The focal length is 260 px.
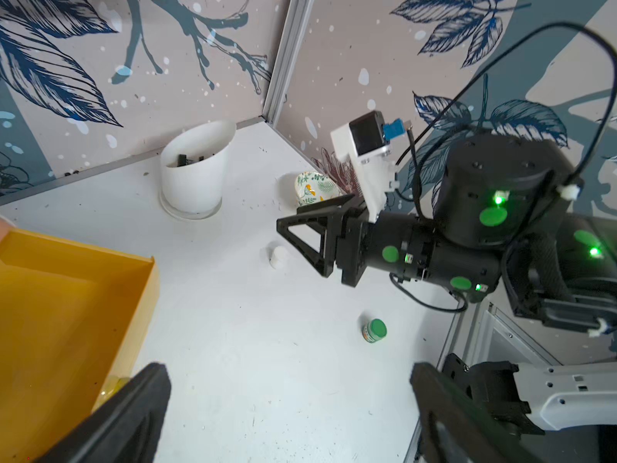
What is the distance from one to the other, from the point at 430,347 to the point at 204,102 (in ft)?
2.455

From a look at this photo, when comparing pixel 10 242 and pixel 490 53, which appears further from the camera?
pixel 490 53

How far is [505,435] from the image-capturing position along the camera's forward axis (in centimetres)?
6.7

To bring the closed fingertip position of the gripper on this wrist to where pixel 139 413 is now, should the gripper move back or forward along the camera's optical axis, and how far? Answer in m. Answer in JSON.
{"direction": "back", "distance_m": 0.020}

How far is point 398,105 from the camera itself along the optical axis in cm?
61.5

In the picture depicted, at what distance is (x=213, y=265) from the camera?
0.469m

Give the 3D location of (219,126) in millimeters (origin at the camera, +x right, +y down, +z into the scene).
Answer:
(-163, -179, 458)

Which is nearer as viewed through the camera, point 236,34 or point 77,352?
point 77,352

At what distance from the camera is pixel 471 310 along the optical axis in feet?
2.176

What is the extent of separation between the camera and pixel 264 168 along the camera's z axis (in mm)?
667

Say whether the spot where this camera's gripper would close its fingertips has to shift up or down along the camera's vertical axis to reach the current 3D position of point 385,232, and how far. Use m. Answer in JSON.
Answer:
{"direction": "up", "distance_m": 0.048}

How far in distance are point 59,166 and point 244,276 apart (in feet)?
1.319

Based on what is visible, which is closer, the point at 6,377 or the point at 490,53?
the point at 6,377

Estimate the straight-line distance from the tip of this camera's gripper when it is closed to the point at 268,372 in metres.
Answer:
0.355

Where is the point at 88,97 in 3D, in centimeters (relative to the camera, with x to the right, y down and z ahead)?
(-40.0, -22.8, 44.0)

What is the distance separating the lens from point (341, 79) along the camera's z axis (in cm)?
66.3

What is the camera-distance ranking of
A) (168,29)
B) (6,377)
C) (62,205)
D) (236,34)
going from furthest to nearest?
(236,34) > (168,29) > (62,205) > (6,377)

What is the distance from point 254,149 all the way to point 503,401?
0.677 metres

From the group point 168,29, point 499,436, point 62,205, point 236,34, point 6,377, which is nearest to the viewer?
point 499,436

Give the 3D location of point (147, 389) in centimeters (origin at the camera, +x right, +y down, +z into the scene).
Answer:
(-5.1, 4.7, 8.0)

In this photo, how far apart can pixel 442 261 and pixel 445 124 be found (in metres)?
0.461

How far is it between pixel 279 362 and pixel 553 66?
64.1 cm

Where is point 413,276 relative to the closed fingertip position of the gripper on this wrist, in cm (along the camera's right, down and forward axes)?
(10.2, -1.0, 15.1)

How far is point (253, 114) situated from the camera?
0.810 meters

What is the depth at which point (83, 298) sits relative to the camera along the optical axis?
0.922 feet

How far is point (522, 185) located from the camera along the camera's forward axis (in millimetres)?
169

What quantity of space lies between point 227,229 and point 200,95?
1.136 feet
